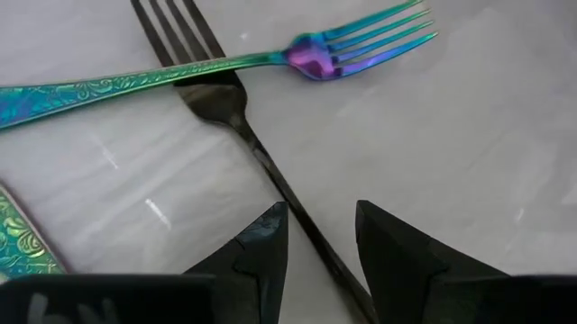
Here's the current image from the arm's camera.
range to the black fork at pixel (236, 117): 125mm
point (288, 66) camera depth: 136mm
the iridescent teal fork at pixel (225, 62) observed depth: 124mm
point (502, 151) distance from viewpoint: 161mm
